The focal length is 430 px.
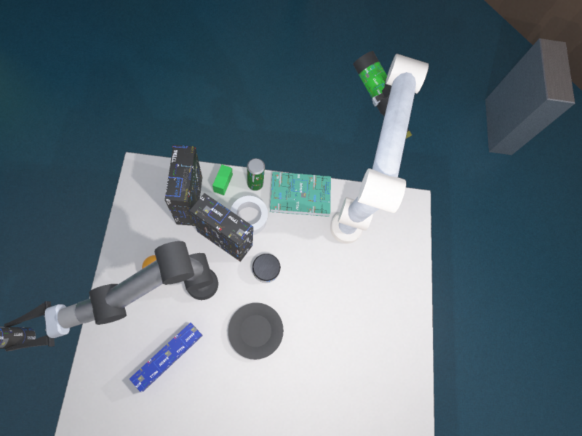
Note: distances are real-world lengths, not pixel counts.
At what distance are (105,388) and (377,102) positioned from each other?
1.129 metres

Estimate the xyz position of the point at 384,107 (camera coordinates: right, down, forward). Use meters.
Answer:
(0.304, -0.361, 1.412)

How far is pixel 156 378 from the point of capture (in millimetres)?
1173

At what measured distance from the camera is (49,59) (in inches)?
88.47

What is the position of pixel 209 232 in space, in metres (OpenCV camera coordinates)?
(-0.234, 0.041, 1.242)

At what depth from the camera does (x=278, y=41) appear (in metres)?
2.422

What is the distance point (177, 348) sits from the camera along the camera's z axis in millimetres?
1188

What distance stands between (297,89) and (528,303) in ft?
5.157

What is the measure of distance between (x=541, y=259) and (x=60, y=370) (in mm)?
2244

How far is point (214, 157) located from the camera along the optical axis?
7.058ft

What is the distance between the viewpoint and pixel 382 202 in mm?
938

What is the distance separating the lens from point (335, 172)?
218.6 cm

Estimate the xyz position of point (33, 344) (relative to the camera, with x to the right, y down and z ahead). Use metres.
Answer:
(-0.626, 0.307, 1.057)

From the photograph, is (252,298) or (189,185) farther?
(252,298)

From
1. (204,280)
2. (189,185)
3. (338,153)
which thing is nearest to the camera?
(204,280)

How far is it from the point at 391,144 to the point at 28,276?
168.6cm

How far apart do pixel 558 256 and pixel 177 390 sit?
1.913 m

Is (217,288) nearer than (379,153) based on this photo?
No

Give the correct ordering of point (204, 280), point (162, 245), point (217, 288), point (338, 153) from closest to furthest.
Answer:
point (162, 245)
point (204, 280)
point (217, 288)
point (338, 153)

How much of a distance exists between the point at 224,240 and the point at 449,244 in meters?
1.318

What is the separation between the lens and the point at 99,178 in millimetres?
2058

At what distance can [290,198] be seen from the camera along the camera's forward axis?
4.546 ft
